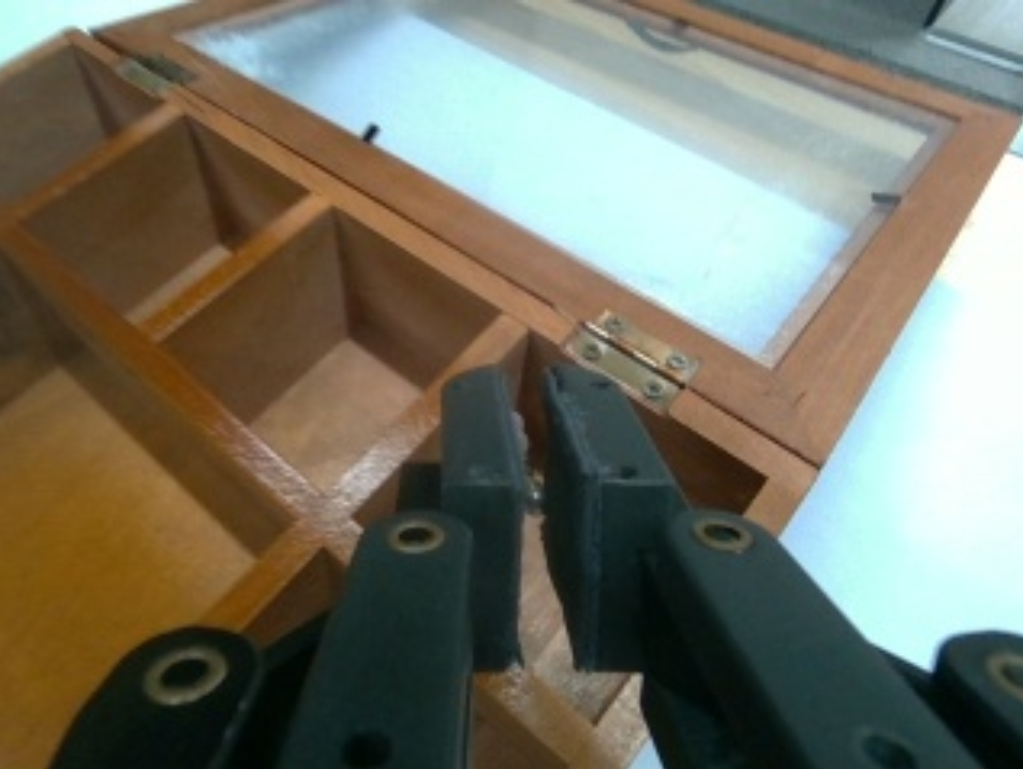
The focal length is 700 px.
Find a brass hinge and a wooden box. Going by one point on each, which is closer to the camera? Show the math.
Brass hinge: pixel (612, 345), depth ≈ 15.0 cm
Wooden box: pixel (139, 477), depth ≈ 19.4 cm
Compare the depths: 15.0 < 19.4
Closer: brass hinge
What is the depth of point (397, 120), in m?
0.269
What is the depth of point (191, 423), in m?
0.145
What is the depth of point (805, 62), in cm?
26.0
